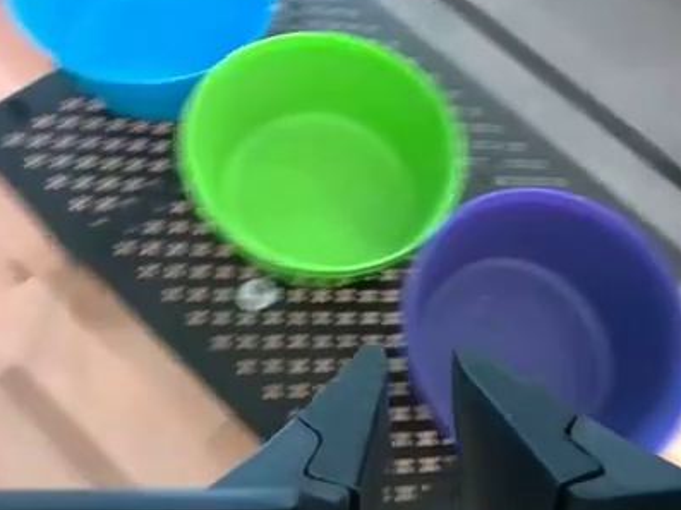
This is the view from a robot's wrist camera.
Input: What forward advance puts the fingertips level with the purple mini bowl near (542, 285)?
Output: approximately 0.155m
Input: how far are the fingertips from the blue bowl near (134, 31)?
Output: approximately 0.280m
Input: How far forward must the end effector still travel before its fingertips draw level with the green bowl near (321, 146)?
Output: approximately 0.198m
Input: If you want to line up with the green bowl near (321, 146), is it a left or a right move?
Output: left
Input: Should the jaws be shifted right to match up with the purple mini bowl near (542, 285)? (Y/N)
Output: Y
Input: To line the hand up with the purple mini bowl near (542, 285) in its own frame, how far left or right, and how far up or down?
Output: right by 0.069m / down by 0.041m
